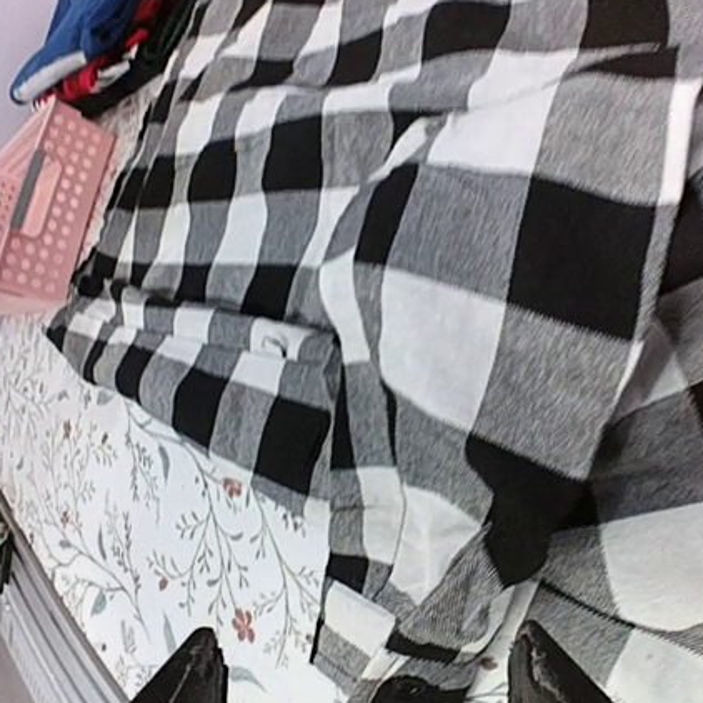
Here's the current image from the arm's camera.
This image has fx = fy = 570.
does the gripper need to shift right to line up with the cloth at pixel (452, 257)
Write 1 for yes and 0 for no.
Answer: 1
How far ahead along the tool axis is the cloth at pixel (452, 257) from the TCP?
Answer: 10.3 cm
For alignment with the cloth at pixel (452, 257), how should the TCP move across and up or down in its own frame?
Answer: 2.8 cm to the right, 4.4 cm up
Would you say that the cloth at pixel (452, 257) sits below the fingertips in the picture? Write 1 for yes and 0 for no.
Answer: 0
